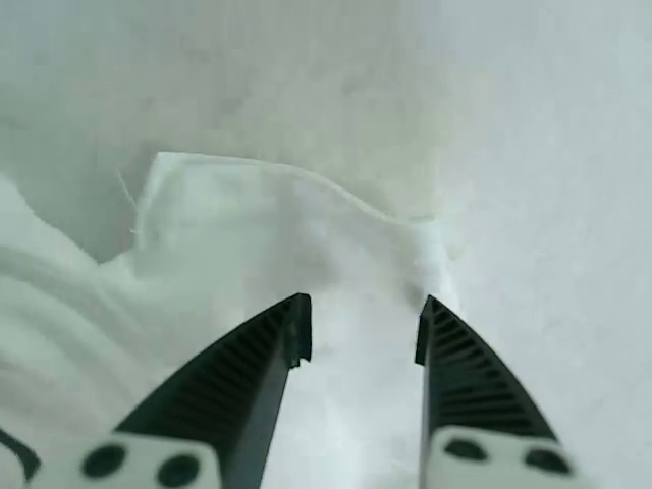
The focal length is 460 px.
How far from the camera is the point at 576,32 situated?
12.6 centimetres

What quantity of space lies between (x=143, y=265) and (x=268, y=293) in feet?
0.14

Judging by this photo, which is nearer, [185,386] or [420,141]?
[185,386]

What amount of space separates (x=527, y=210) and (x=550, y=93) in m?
0.04

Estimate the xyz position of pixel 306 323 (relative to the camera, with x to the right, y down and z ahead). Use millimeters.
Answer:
(-8, 23, 131)

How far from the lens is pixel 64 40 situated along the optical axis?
12.8 centimetres

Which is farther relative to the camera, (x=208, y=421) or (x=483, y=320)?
(x=483, y=320)

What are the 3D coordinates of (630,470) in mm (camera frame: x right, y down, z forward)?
(120, 92, 186)

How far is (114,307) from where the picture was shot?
0.520 feet

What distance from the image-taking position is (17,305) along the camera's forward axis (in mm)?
156

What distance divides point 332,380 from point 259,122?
0.315ft

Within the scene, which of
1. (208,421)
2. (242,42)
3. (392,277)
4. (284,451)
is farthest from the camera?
(284,451)

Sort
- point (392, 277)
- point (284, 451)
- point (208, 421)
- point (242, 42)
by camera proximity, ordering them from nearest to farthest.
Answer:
point (208, 421) → point (242, 42) → point (392, 277) → point (284, 451)

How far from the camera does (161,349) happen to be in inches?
6.49

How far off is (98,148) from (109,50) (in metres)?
0.03

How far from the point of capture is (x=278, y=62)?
0.13m

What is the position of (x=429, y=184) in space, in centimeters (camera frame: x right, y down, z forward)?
(2.9, -1.9, 14.2)

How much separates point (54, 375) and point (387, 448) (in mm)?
129

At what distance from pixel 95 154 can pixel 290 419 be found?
0.12m

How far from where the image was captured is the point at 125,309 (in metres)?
0.16

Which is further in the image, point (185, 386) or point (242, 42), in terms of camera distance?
point (242, 42)

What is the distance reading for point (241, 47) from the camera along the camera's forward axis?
5.04 inches

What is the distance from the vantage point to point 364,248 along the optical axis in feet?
0.49
